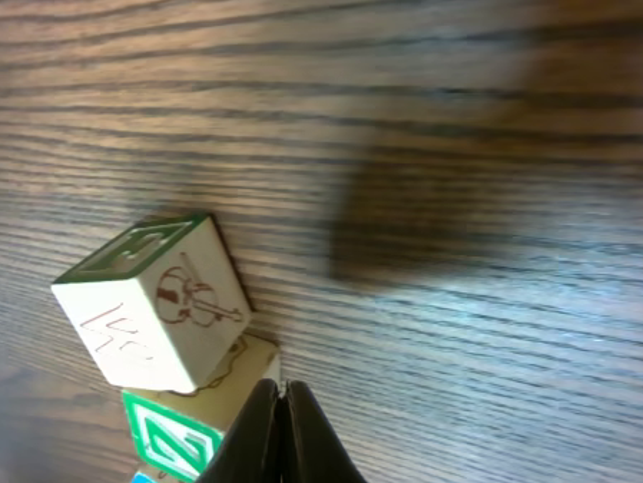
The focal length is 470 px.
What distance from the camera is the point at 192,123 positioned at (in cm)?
10.1

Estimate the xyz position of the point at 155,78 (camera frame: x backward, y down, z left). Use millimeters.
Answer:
(-98, -36, 36)

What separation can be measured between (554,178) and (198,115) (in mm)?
70

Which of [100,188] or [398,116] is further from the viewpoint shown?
[100,188]

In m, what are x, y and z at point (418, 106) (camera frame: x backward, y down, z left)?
(-0.082, -0.023, -0.017)

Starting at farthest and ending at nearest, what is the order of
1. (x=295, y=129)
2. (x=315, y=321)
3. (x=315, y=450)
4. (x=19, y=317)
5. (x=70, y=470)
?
(x=70, y=470), (x=19, y=317), (x=315, y=321), (x=295, y=129), (x=315, y=450)

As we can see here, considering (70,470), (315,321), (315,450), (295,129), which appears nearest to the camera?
(315,450)

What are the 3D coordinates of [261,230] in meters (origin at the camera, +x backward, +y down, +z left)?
(-0.109, -0.003, 0.014)

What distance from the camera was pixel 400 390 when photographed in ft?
0.388

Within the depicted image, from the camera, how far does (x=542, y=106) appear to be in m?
0.076

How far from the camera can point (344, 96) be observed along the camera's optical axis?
0.086m

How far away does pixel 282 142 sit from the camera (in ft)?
0.312

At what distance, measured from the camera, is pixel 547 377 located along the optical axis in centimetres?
10.1

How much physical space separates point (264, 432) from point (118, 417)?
0.146m

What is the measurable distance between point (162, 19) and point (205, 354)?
0.072 metres

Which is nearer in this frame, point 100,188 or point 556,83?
point 556,83

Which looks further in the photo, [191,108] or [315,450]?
[191,108]

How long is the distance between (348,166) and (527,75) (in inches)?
1.34

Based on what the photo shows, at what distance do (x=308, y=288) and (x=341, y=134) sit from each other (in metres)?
0.040

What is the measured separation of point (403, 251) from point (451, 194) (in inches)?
0.64

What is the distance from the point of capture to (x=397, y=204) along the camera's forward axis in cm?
9.3

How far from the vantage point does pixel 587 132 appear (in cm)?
7.5

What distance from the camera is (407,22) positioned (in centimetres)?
7.6
